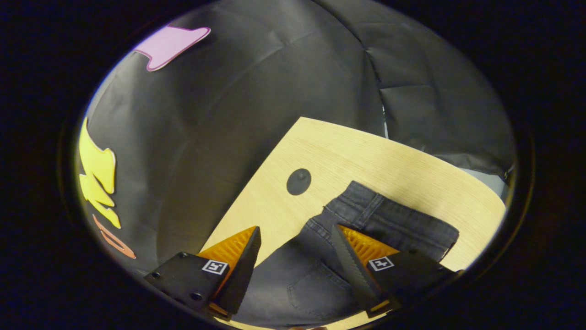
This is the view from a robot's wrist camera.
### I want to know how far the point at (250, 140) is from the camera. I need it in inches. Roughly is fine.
13in

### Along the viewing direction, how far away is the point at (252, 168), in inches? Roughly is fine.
15in

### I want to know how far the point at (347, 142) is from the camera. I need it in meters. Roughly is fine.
0.23m

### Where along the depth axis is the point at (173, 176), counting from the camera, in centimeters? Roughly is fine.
24cm

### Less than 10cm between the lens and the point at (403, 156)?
no

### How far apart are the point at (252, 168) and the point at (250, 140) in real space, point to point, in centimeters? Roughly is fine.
9cm

